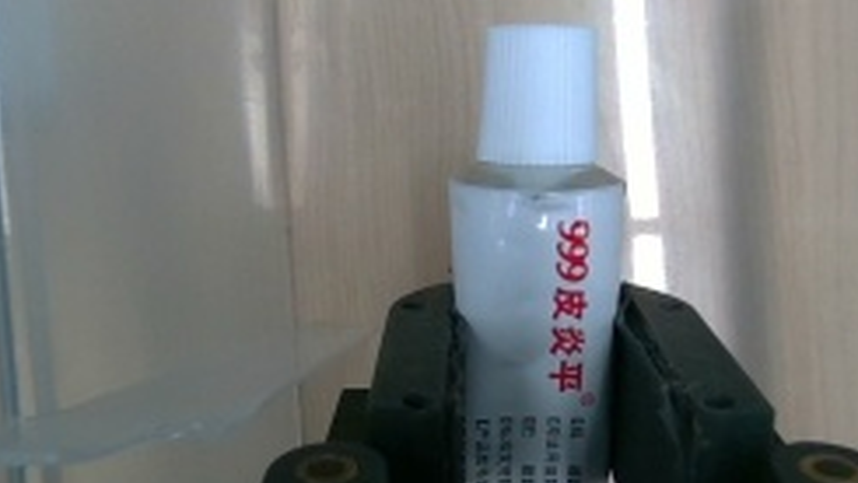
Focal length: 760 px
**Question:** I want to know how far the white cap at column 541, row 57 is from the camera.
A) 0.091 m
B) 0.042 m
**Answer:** A) 0.091 m

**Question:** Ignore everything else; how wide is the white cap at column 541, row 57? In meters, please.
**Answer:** 0.013 m

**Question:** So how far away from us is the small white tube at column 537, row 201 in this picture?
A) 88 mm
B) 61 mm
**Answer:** A) 88 mm

